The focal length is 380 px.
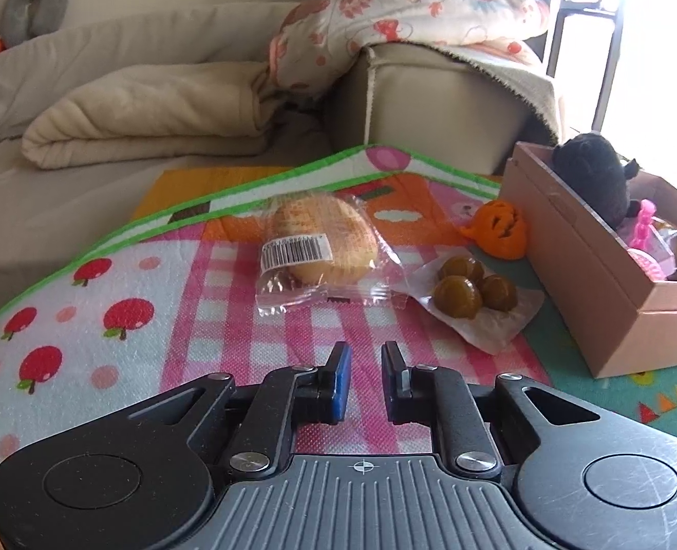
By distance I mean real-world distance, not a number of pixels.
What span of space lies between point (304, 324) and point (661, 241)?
273mm

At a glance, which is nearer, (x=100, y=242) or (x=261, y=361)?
(x=261, y=361)

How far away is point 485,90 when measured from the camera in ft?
1.159

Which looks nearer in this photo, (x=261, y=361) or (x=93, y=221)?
(x=261, y=361)

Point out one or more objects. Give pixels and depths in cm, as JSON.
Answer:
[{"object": "beige sofa", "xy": [101, 68], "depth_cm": 74.1}, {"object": "wrapped bread bun", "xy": [322, 244], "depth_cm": 20.2}, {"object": "orange peel", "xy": [500, 229], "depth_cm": 25.8}]

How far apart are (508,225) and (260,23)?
837 millimetres

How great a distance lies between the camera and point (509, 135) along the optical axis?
0.391 meters

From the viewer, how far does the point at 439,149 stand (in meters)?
0.396

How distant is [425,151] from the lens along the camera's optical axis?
1.297ft

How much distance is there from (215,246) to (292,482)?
0.679 feet

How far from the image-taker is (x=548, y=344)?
197 mm

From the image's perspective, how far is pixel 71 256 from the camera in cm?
39.1

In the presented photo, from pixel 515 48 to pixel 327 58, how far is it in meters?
0.262

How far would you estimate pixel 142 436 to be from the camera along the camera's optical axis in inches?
2.55

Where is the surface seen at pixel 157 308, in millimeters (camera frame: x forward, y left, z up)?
(192, 98, -19)

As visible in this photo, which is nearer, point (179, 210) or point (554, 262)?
point (554, 262)

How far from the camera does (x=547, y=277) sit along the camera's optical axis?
0.765 feet

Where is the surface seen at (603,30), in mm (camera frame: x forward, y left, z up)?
(1822, -1872, 1735)
